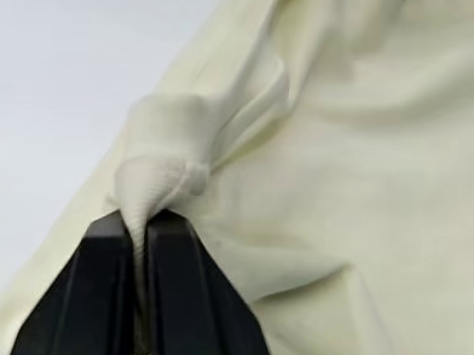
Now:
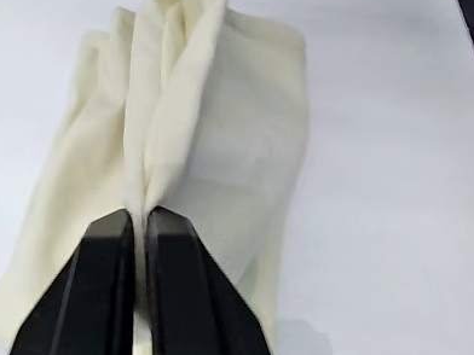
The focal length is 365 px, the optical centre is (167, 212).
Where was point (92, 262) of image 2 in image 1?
on the gripper
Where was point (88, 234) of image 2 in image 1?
on the gripper
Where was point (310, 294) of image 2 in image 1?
out of view
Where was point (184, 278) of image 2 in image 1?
on the gripper
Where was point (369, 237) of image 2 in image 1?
out of view
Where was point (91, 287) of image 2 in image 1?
on the gripper
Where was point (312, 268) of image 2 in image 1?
out of view
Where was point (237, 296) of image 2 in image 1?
on the gripper
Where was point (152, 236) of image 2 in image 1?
on the gripper
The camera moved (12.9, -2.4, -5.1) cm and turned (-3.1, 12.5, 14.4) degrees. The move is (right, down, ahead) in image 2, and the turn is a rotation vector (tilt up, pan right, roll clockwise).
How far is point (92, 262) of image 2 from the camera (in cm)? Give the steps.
In image 1: it moves with the camera, so can't triangulate
Estimated depth ≈ 7.0 cm
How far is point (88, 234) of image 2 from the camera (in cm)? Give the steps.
In image 1: it moves with the camera, so can't triangulate
Estimated depth ≈ 7.8 cm
